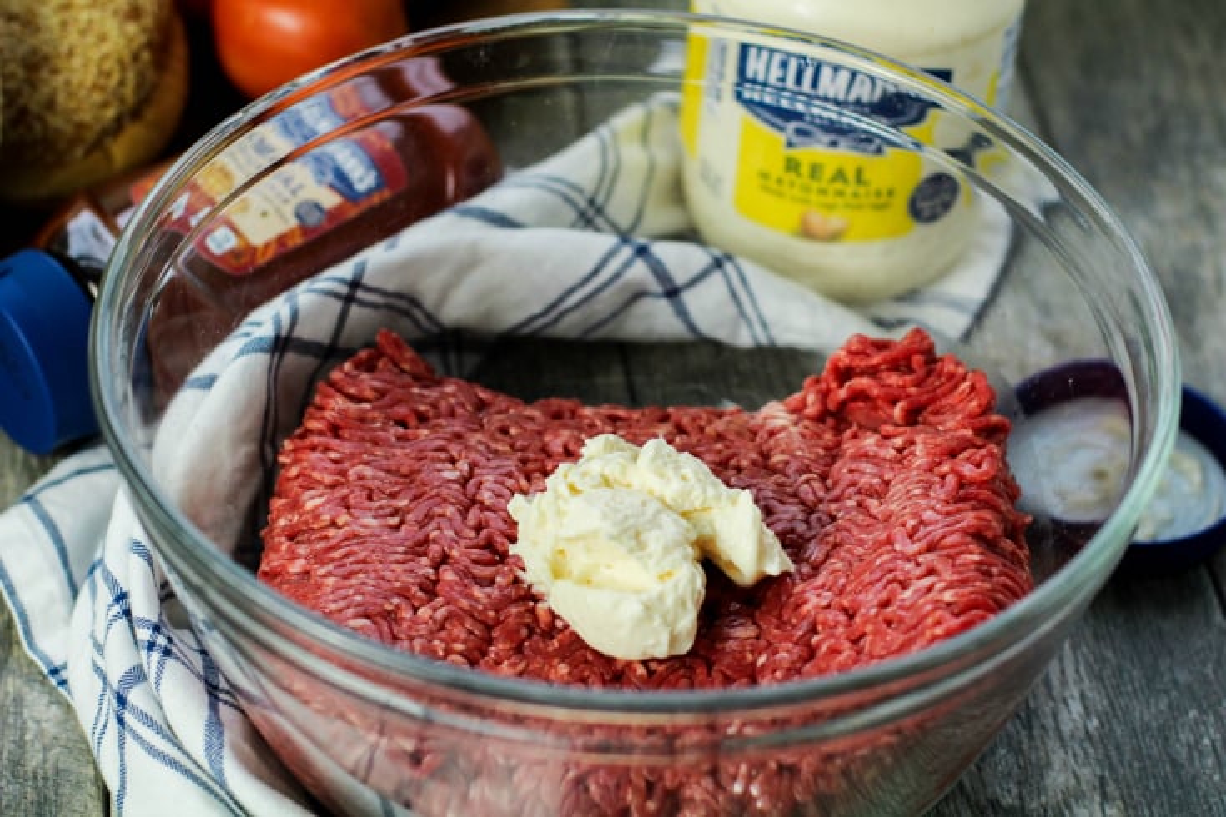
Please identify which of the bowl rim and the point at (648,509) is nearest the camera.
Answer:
the bowl rim
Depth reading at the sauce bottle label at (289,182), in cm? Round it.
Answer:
~69 cm
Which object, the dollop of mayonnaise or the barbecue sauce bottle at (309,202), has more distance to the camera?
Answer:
the barbecue sauce bottle
